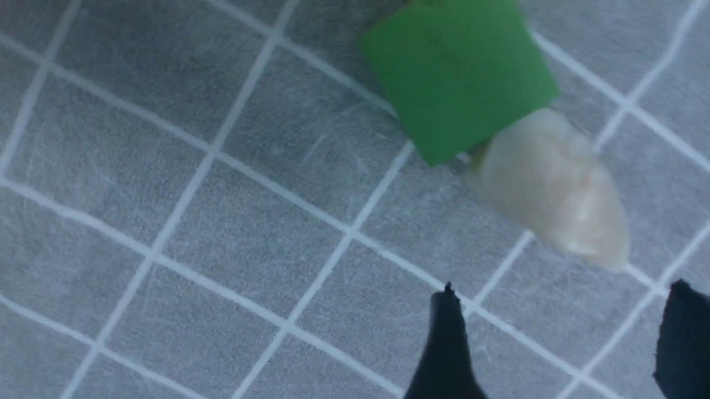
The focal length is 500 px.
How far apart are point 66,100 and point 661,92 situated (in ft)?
0.57

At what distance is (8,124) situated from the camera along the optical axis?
5.73 inches

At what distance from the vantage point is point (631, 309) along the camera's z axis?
171 millimetres

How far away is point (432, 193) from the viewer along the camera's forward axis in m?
0.16

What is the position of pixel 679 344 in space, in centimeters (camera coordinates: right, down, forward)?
(6.2, 2.7, 10.0)

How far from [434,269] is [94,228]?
0.11 metres

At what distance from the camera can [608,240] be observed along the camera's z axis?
146 millimetres

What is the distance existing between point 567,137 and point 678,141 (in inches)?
1.75

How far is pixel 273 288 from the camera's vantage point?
163 mm

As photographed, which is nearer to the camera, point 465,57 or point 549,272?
point 465,57

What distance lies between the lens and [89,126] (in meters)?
0.15

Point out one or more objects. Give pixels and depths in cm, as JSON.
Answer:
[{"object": "green cube", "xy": [460, 77], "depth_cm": 11.5}]

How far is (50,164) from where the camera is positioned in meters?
0.15

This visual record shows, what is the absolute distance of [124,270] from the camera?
159 millimetres

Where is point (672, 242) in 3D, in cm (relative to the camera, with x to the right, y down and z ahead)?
(10.0, 1.1, 16.5)

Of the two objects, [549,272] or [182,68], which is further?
[549,272]

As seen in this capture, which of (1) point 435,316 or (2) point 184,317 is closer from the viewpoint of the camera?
(1) point 435,316

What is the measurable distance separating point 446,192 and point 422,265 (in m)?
0.03
